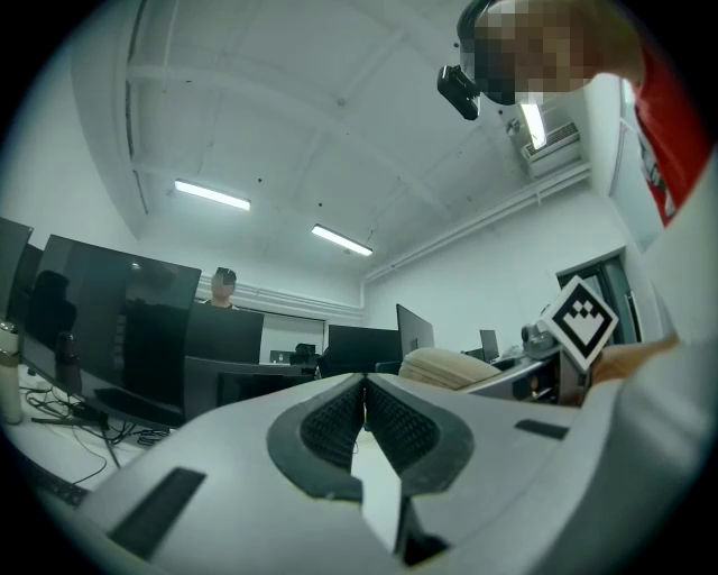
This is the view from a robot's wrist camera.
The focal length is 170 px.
Out of point (251,277) and point (282,160), which is closer in? Reply in plain English.
Answer: Point (282,160), by the look of it.
Is point (480,172) located more distant from the camera compared to point (330,292)?
Answer: Nope.
What's the distance from my viewpoint to point (439,258)? Reply in plain English.
Answer: 9.6 ft, roughly.
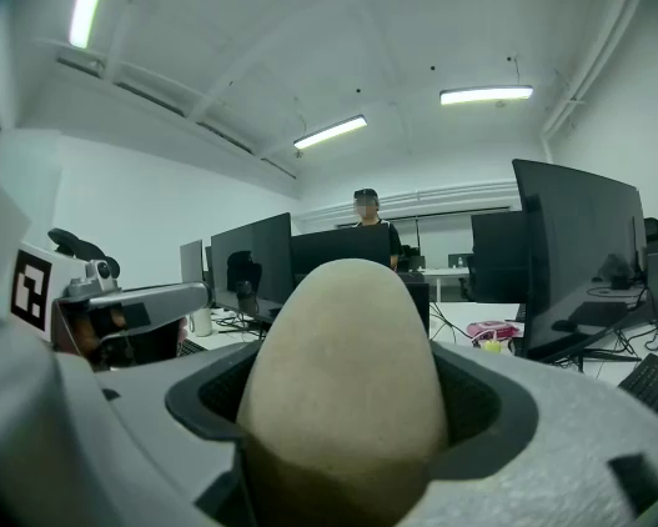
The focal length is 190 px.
Out of point (418,159) and point (431,114), which is closer in? Reply in plain English.
Answer: Point (431,114), by the look of it.
Is point (257,111) located more distant from the camera compared to point (254,187)?
Answer: Nope.
What's the distance from my viewpoint to point (191,180)? Reply in plain English.
Answer: 8.1 ft, roughly.
